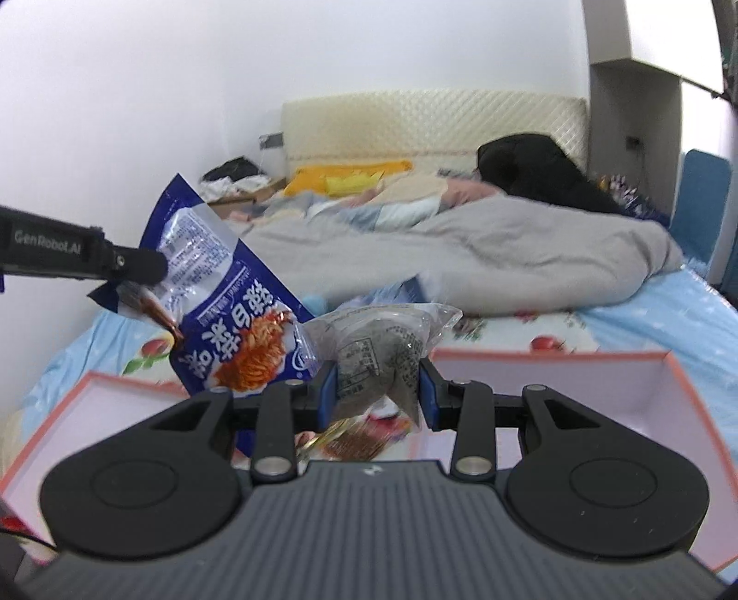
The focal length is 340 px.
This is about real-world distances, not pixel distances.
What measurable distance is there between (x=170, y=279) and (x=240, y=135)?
2.188 m

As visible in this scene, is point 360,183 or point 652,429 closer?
point 652,429

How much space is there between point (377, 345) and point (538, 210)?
866mm

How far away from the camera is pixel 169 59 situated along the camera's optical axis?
1.297 meters

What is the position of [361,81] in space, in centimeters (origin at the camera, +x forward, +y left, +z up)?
(173.7, 7.5, 118.0)

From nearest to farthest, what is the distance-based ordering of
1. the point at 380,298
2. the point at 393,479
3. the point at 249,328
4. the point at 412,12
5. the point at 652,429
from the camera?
the point at 393,479 < the point at 249,328 < the point at 652,429 < the point at 380,298 < the point at 412,12

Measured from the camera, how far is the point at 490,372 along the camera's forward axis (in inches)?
15.37

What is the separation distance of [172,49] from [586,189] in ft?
6.846

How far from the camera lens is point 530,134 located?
1.103 m

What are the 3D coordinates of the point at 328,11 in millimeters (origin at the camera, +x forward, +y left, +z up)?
(1555, 279, 1630)

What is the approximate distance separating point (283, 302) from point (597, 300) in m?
0.641

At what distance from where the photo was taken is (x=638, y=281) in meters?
0.625

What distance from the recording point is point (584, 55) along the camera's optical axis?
4.593ft

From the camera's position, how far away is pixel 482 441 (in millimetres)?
64

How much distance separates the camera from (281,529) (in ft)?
0.131

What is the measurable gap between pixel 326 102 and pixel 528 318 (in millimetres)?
1688

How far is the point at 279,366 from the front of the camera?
22.9cm

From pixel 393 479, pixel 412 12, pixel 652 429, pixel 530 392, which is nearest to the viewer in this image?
pixel 393 479

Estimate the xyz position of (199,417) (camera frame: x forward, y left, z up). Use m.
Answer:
(0.075, 0.045, -0.034)

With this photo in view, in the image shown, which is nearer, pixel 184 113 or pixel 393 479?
pixel 393 479

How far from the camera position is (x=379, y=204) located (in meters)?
1.073

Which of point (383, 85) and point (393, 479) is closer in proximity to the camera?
point (393, 479)

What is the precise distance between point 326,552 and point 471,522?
2.2 cm
